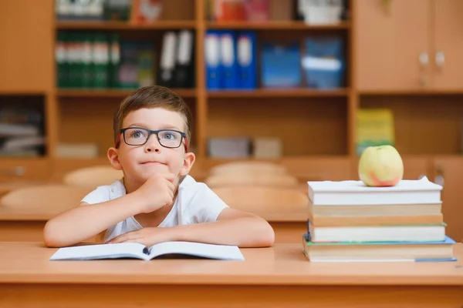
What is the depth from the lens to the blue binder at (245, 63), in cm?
459.0
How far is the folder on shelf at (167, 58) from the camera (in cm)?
458.6
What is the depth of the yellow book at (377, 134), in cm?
469.5
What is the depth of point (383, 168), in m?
1.368
